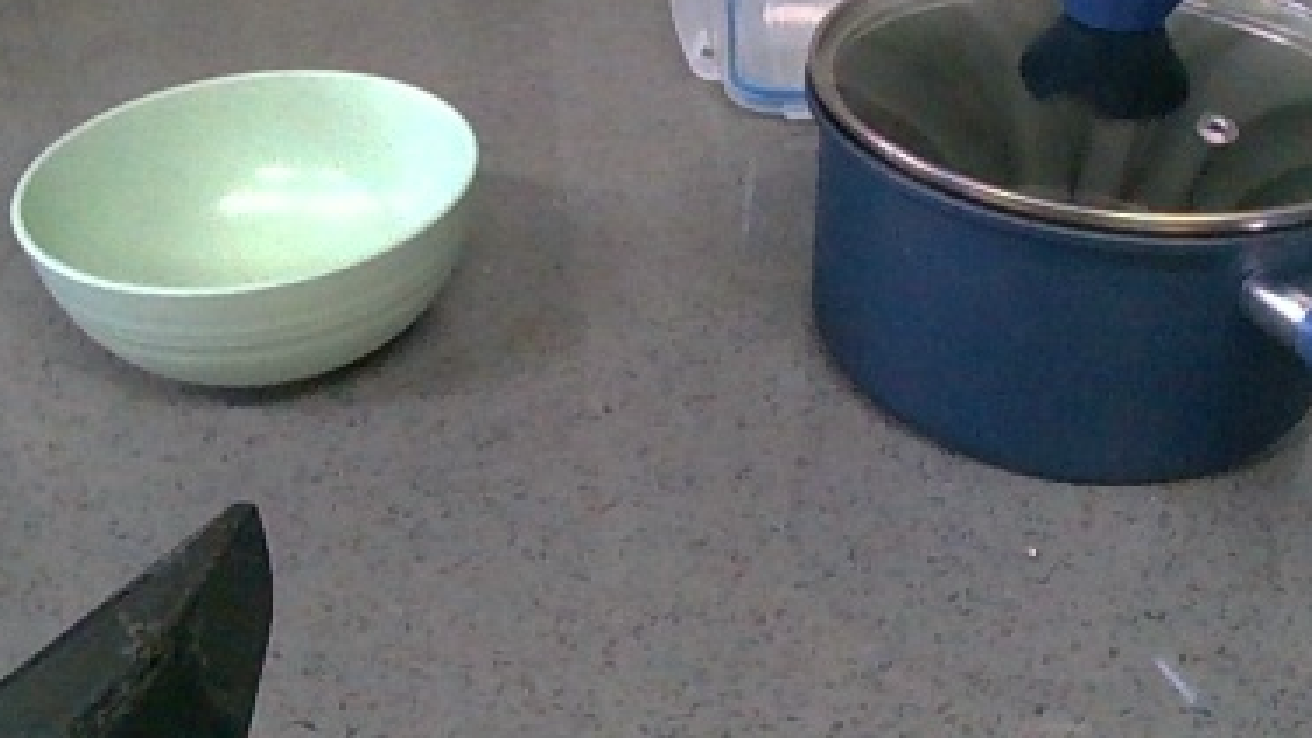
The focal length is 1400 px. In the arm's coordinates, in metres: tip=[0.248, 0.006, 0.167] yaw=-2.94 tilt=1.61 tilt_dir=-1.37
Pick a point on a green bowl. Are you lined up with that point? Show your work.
Green bowl: pixel (250, 229)
Where the gripper would land, going straight down: below the image
Offset right in the image ≈ -0.166 m
Offset up in the image ≈ 0.341 m
Image right, in the arm's axes = (cos(yaw), sin(yaw)) = (cos(-2.94), sin(-2.94)) = (-0.980, -0.200)
Image up, in the arm's axes = (-sin(yaw), cos(yaw)) = (0.200, -0.980)
Move = offset right × image right + offset up × image up = -0.166 × (-0.980, -0.200) + 0.341 × (0.200, -0.980) = (0.231, -0.301) m
New position = tip + move = (0.248, 0.006) + (0.231, -0.301) = (0.479, -0.295) m
Distance to move = √(0.231² + (-0.301)²) = 0.379 m
Lined up (within 0.02 m)? 0.379 ≥ 0.02, so no
